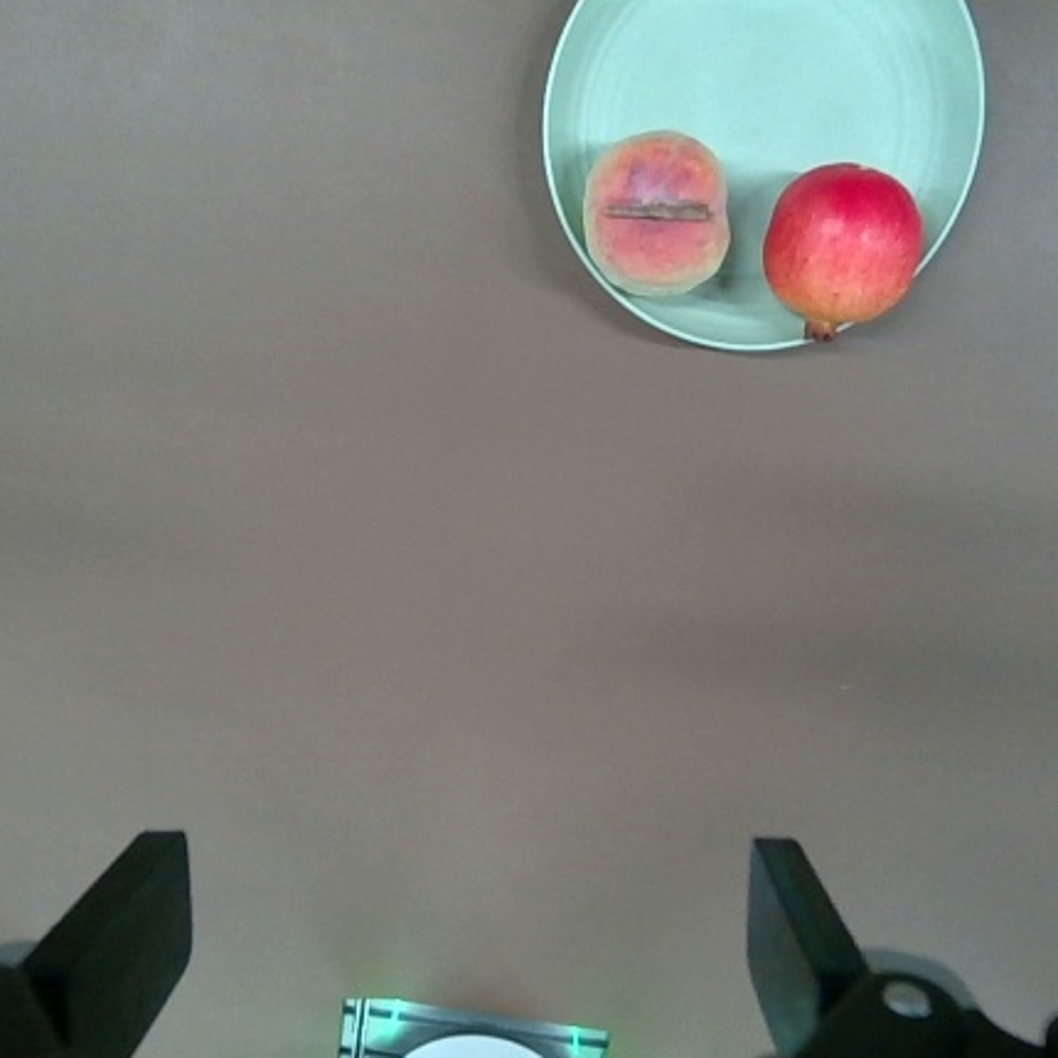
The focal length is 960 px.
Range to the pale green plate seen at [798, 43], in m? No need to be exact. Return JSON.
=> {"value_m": 0.50}
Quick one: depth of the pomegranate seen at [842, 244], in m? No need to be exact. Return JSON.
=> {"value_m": 0.46}
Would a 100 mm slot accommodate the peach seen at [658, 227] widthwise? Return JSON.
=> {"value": true}
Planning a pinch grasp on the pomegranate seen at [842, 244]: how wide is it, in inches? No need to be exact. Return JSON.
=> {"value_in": 3}
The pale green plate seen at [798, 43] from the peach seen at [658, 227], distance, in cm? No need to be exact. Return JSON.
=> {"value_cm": 13}
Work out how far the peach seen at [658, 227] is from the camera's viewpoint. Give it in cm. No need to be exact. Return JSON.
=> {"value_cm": 47}
